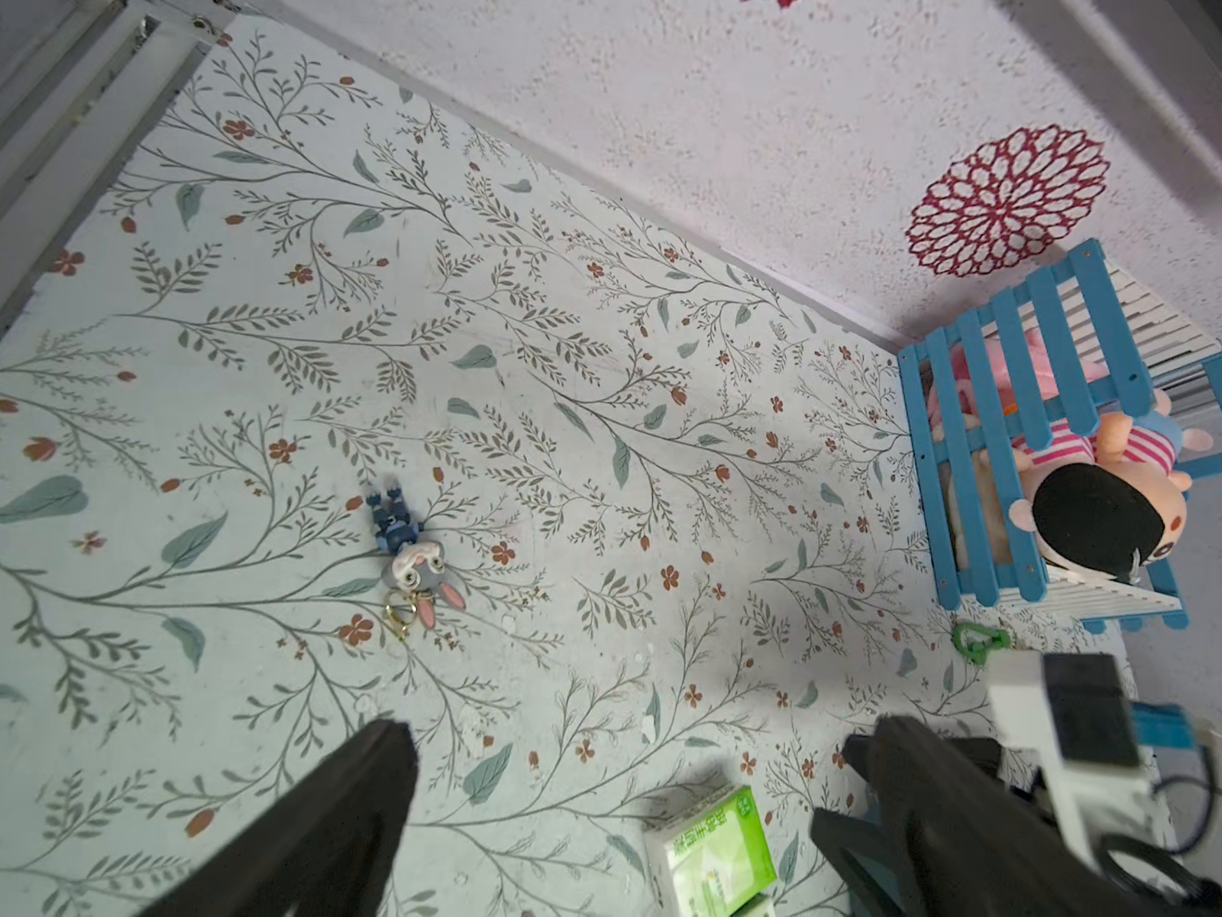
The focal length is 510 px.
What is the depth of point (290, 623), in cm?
27.5
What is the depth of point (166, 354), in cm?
29.1
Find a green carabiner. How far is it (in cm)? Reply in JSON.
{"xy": [969, 651], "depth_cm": 53.0}
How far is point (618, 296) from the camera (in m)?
0.468
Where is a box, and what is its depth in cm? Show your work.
Location: (709, 857)
Edge pixels: (651, 879), (767, 847)
Span in pixels = √((767 - 651)² + (879 - 847)²) = 120 px
True span ≈ 7.7 cm
Depth = focal length · true span / span in pixels = 510 · 7.7 / 120 = 32.7 cm
